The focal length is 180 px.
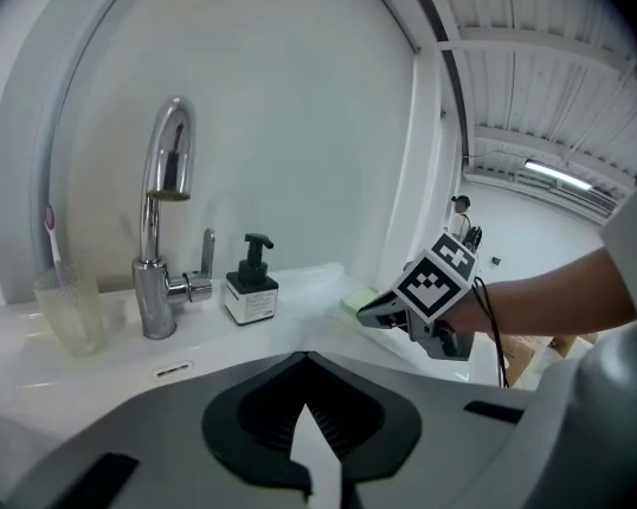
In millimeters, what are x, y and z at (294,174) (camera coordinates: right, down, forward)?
(-72, -249, 524)

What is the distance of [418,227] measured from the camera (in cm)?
118.8

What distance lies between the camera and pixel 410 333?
0.671ft

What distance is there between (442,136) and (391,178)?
1573 mm

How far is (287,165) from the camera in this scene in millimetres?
495

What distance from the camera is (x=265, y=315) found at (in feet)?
0.90

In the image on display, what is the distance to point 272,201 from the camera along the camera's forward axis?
497 mm

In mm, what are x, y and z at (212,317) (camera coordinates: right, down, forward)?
(-167, 101, 245)

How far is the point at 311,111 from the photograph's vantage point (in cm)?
49.6

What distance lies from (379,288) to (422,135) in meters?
1.18

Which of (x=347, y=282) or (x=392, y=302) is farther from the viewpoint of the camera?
(x=347, y=282)

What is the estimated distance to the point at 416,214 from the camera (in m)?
1.17

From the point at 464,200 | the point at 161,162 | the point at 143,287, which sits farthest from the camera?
the point at 464,200

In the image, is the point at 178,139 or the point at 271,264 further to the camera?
the point at 271,264

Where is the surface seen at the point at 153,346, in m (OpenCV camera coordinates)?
(-0.209, 0.118, 0.157)

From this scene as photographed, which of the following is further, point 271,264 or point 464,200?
point 464,200

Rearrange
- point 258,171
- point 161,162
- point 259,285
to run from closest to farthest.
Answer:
point 161,162
point 259,285
point 258,171

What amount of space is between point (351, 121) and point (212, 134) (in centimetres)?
56.6

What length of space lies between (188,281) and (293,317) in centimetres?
19.2

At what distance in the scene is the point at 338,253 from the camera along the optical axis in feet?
2.74

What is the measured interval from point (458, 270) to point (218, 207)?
0.46 m

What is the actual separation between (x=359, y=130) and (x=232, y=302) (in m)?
0.83

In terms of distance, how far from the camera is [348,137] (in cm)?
66.3
